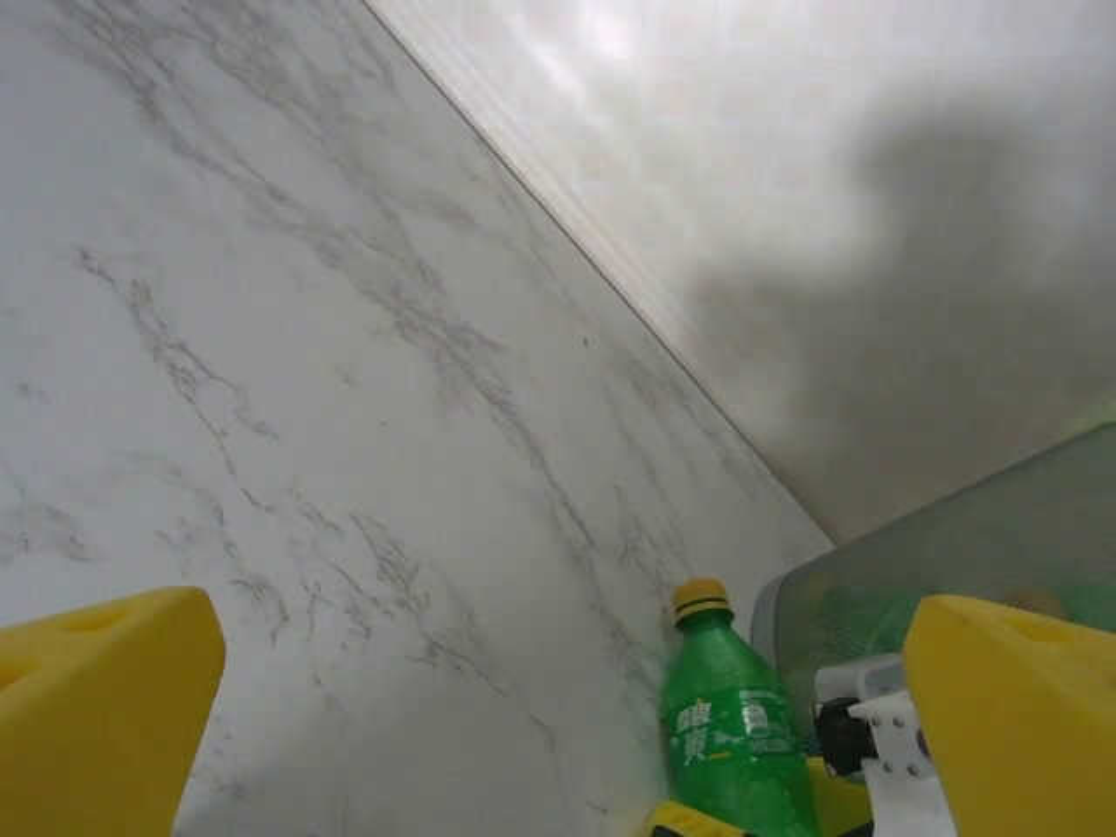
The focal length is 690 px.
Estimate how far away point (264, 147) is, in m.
0.344
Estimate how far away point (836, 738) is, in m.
0.241
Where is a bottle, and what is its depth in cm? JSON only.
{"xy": [734, 750], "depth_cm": 31.7}
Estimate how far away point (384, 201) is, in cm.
39.5
